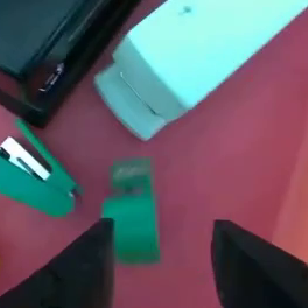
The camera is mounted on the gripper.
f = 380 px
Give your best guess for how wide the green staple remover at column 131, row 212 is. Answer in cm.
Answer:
Approximately 1.8 cm
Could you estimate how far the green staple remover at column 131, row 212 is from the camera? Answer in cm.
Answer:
Approximately 12.4 cm
